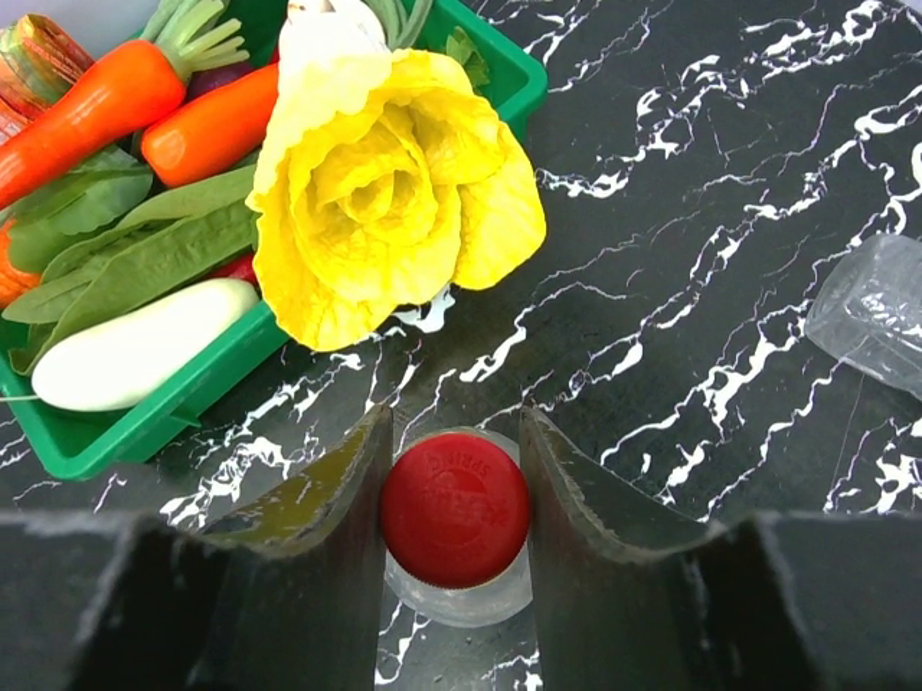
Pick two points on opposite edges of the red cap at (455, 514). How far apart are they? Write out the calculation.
Real span ≈ 3.1 cm
Edges: (455, 434), (455, 588)
Span in the image = 588 - 434 = 154 px
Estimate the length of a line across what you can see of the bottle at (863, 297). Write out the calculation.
Real span ≈ 7.3 cm
Edges: (863, 242), (863, 372)
Span in the image = 372 - 242 = 130 px
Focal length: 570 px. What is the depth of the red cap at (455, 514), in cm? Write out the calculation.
Distance = focal length × real span / span in the image = 570 × 3.1 / 154 = 11.5 cm
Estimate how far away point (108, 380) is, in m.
0.311
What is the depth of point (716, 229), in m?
0.372
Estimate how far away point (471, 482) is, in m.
0.117
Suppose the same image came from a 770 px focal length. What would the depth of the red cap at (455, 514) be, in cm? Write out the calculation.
Distance = focal length × real span / span in the image = 770 × 3.1 / 154 = 15.5 cm
